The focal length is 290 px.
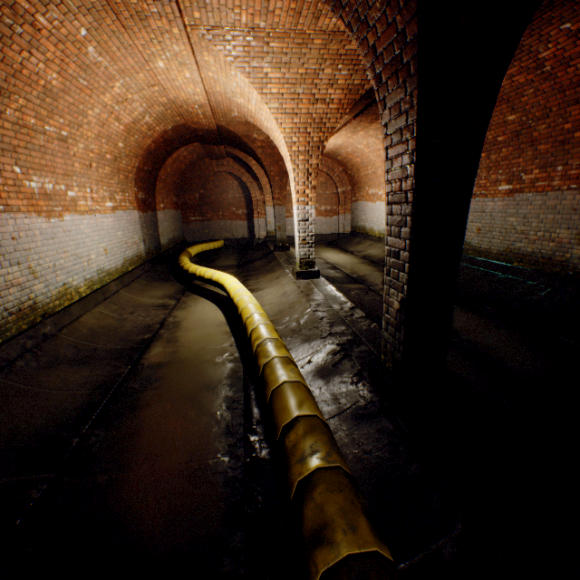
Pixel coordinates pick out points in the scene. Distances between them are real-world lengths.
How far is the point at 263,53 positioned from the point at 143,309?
551 centimetres

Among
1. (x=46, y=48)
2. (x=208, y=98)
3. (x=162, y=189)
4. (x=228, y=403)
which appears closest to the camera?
(x=228, y=403)

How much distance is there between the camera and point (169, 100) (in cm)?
690

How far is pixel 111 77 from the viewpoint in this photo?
16.9ft

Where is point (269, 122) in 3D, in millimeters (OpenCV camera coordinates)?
(-446, -3660, 6348)

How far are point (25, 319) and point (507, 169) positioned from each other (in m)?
9.92

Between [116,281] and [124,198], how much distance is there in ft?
8.50

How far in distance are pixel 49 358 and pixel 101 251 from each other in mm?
3321

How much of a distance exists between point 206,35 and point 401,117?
397cm

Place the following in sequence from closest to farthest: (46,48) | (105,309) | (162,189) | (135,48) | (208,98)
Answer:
(46,48), (135,48), (105,309), (208,98), (162,189)

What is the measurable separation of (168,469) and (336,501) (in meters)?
1.84

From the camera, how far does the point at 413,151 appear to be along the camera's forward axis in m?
2.09

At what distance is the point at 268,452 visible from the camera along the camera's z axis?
2.66 metres

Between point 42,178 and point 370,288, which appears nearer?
point 42,178

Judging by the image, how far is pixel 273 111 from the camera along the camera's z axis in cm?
578

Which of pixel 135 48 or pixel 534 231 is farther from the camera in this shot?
pixel 534 231

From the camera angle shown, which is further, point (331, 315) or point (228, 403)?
point (331, 315)

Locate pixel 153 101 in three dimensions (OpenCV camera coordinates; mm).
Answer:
(-3138, -4347, 6672)

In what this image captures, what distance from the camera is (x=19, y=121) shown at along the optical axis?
4125 millimetres

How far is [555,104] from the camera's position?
17.6ft

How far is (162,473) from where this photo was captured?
2.65 m

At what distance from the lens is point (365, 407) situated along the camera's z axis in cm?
277

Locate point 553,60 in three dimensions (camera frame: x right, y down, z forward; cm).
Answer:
(440, -384, 485)
